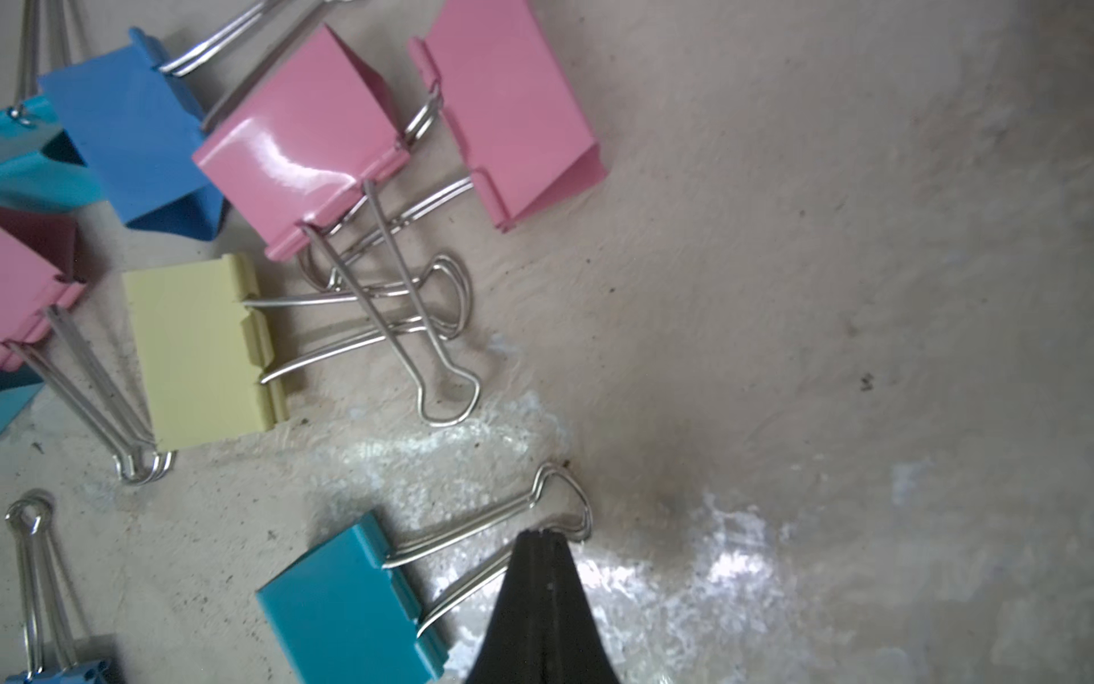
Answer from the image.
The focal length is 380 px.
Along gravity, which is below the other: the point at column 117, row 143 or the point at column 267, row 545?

The point at column 267, row 545

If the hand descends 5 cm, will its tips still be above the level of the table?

Nope

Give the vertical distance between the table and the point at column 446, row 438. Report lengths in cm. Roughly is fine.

Approx. 0 cm

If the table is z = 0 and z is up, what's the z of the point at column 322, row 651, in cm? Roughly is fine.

Approx. 2 cm

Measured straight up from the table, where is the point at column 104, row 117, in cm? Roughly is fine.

Approx. 2 cm

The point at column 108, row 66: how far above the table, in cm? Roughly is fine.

Approx. 2 cm

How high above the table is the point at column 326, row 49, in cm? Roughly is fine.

Approx. 2 cm

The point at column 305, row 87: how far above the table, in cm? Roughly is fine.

Approx. 2 cm

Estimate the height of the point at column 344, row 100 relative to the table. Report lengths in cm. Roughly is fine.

Approx. 2 cm

